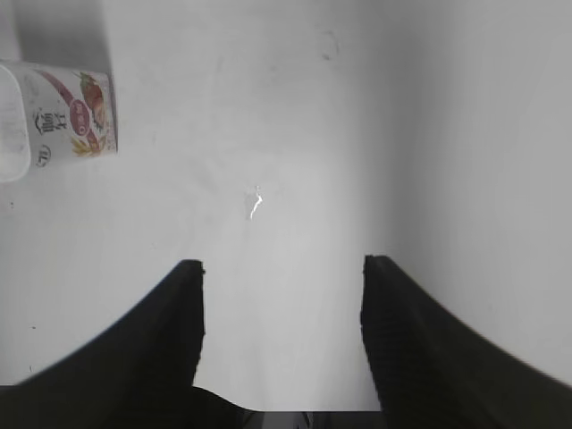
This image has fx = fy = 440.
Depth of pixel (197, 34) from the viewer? It's about 285 mm away.
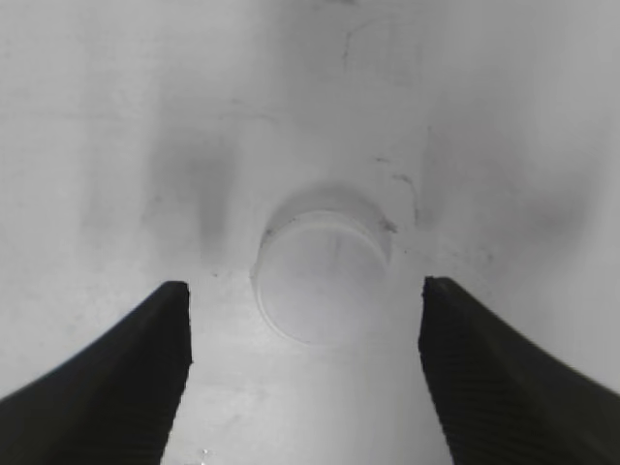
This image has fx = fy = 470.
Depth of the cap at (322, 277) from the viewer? It's about 140 mm away.
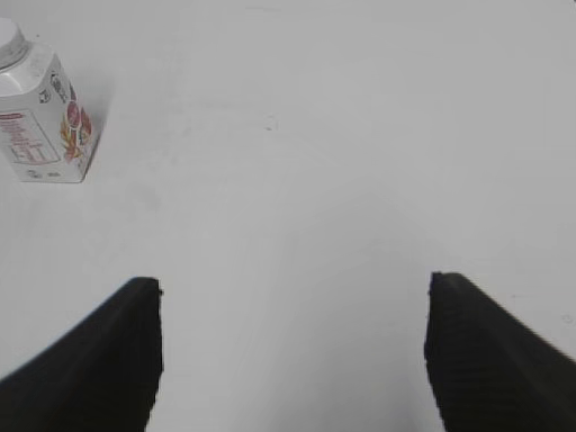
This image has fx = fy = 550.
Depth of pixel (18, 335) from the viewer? It's about 377 mm away.
